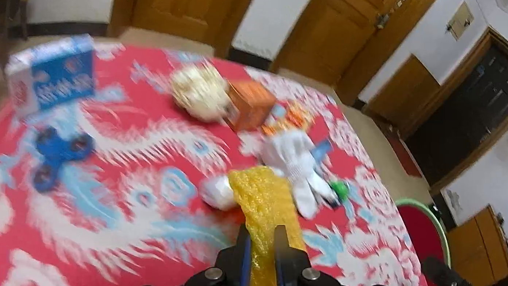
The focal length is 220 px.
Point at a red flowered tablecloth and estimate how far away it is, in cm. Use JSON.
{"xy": [123, 224], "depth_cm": 14.1}
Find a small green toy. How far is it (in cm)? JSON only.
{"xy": [338, 189], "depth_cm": 25.1}
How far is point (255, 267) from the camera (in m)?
0.112
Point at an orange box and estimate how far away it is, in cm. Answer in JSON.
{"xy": [250, 105], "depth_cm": 22.7}
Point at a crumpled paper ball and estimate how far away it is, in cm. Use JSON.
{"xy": [199, 93], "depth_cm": 21.0}
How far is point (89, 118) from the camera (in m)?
0.172
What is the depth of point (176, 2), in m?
1.241
